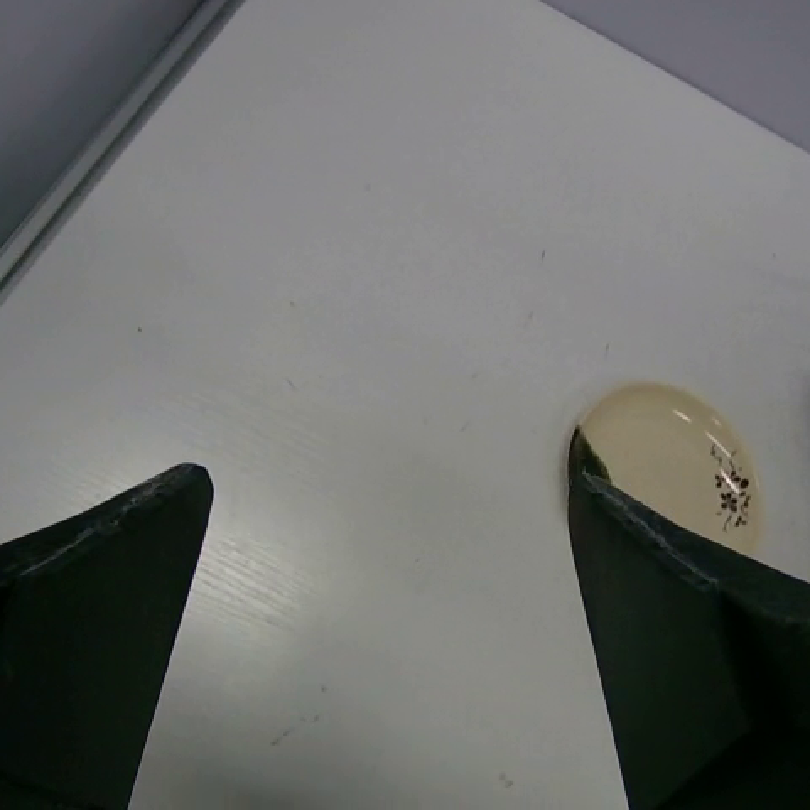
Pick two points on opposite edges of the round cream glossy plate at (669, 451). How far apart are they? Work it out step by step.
Physical size ≈ 14.0 cm
Edge pixels: (598, 405), (762, 508)
Size in the image = sqrt((762 - 598)^2 + (508 - 405)^2) = 194 px
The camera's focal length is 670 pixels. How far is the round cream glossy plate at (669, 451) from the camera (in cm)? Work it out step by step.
Distance = focal length * physical size / size in the image = 670 * 14.0 / 194 = 48.4 cm
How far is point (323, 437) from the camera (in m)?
0.414
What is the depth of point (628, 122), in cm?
58.1
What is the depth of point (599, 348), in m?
0.490
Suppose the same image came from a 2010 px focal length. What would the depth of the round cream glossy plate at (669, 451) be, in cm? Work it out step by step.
Distance = focal length * physical size / size in the image = 2010 * 14.0 / 194 = 145.1 cm
